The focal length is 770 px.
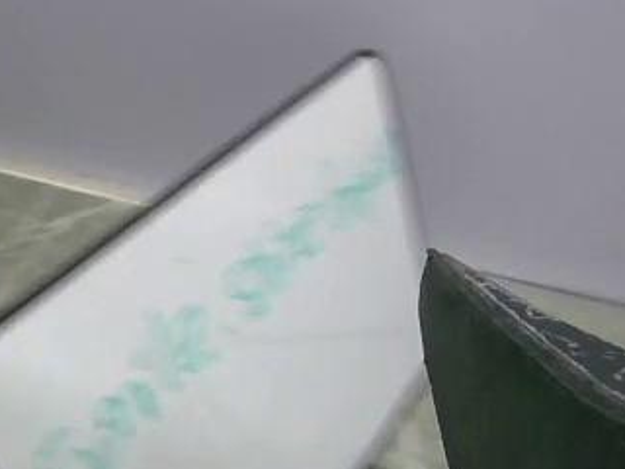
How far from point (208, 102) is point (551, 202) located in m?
0.355

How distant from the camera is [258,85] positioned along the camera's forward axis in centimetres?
65.9

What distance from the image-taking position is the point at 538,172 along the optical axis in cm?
75.0

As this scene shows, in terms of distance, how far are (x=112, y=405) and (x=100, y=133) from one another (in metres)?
0.365

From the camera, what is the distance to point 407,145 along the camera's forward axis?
0.719 meters

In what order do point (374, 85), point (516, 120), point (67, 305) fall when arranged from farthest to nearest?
point (516, 120), point (374, 85), point (67, 305)

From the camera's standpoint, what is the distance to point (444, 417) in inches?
5.34

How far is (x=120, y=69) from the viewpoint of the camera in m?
0.641

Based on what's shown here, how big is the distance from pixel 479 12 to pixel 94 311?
398 mm

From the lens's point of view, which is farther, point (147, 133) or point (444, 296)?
point (147, 133)

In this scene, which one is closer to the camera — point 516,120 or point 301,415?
point 301,415

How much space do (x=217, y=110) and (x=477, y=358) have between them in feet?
1.927

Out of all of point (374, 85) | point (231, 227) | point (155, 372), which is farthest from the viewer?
point (374, 85)

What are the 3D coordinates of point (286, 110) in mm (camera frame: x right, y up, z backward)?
(-18, 84, -516)

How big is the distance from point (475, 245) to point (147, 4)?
42.9cm

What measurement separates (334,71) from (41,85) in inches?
10.65

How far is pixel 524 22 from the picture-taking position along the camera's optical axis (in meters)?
0.619

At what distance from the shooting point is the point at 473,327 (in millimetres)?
119

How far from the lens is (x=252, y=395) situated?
0.496 m

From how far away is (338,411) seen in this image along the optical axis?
1.934ft

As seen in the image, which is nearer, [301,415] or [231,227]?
[231,227]

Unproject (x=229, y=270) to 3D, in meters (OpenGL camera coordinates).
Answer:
(-0.051, -0.022, -0.466)

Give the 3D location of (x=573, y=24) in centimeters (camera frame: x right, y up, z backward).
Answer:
(20.7, 16.8, -62.2)
